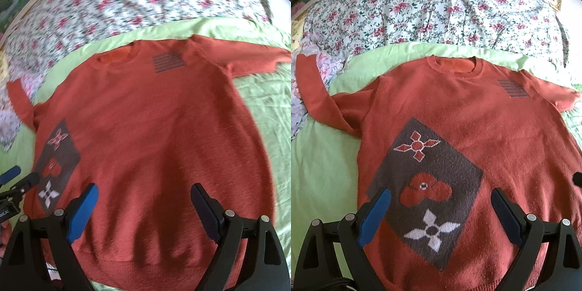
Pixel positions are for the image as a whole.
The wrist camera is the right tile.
i need the depth for the orange sweater @ (488, 134)
(Unit: centimetres)

22.6 cm

please estimate depth for the spot at pixel (404, 162)
(Unit: centimetres)

20.0 cm

Camera distance of the spot at pixel (503, 122)? (Unit: centimetres)

24.3 cm

distance from camera to the spot at pixel (534, 52)? (Unit: centimetres)

40.2 cm

